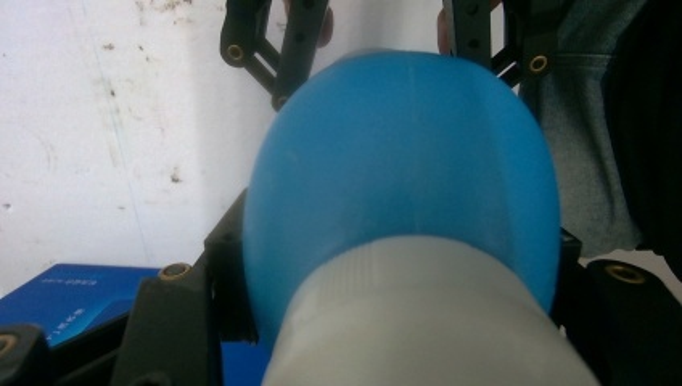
**In this picture, how far from the camera is pixel (98, 39)? Roughly is fine.**
0.24 m.

**i need the depth for pixel (600, 179)
Roughly is fine.**
0.33 m.

**Find the depth of pixel (427, 206). Roughly is fine.**
0.07 m.

**Pixel (134, 142) from pixel (427, 206), distance? Roughly is fine.**
0.27 m.

**From the camera, how far is pixel (153, 324)? Roughly is fine.**
0.07 m.

**Camera-wise, pixel (238, 301) or pixel (134, 142), which is closer?**
Pixel (238, 301).

**How far is pixel (98, 39) from pixel (238, 301)? Roughly is fine.**
0.25 m.

